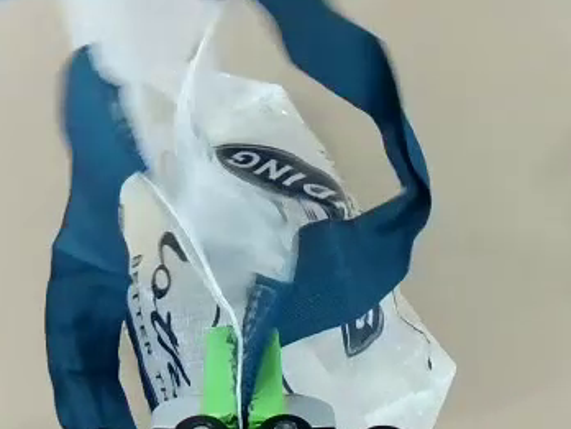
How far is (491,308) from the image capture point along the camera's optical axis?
46.4 centimetres

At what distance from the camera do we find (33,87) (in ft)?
1.623

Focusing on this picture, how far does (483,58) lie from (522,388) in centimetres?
27.9

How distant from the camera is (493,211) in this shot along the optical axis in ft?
1.534

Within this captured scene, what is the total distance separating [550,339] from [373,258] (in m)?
0.360

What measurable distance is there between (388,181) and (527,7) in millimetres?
203

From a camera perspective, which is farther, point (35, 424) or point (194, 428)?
point (35, 424)

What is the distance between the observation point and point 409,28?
0.479 metres

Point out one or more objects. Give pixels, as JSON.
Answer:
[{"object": "translucent white plastic shopping bag", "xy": [256, 258]}]

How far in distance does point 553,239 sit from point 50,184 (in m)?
0.432

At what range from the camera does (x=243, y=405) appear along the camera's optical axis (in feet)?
0.390

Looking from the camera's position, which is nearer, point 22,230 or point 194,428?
point 194,428

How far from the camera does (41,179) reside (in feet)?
1.609

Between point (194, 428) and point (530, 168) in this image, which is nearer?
point (194, 428)

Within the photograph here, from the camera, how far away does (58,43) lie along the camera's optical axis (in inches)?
19.51

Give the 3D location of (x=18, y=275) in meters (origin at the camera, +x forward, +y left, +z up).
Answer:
(0.488, 0.234, -0.056)

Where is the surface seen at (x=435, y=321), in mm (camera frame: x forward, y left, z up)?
(466, -121, -86)

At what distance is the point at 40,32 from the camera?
49.7 centimetres
